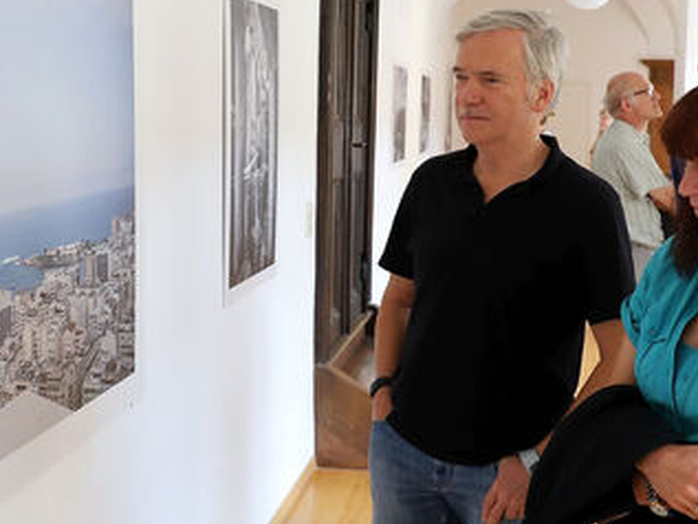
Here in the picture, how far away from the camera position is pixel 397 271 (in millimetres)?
2294

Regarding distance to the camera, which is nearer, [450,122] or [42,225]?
[42,225]

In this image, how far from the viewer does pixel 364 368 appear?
5.63 m

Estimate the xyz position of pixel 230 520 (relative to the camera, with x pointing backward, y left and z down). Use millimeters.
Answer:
(-3568, 421, 914)

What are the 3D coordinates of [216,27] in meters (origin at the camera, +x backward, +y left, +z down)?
(-3.07, 0.41, -0.72)

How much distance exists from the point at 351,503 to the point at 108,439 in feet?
7.98

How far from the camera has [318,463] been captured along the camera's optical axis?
5.09 meters

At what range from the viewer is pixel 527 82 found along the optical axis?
201 centimetres

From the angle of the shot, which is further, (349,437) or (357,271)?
(357,271)

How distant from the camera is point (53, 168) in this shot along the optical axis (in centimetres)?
194

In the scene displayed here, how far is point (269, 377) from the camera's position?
13.2 ft

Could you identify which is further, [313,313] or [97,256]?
[313,313]

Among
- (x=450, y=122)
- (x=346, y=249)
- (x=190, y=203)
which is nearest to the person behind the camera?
(x=190, y=203)

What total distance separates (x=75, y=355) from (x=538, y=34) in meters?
1.16

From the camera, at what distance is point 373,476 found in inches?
88.5

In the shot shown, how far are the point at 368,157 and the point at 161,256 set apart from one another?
12.7ft

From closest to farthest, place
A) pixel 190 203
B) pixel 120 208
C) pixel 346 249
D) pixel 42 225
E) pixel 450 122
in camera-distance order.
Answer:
pixel 42 225, pixel 120 208, pixel 190 203, pixel 346 249, pixel 450 122

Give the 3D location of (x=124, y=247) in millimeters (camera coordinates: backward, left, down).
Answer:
(-2346, 526, -34)

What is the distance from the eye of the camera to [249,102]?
348 cm

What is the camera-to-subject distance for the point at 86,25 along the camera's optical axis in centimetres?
207

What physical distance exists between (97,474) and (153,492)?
41cm

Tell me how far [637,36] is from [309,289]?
1233cm

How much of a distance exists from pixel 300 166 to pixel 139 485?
6.89ft
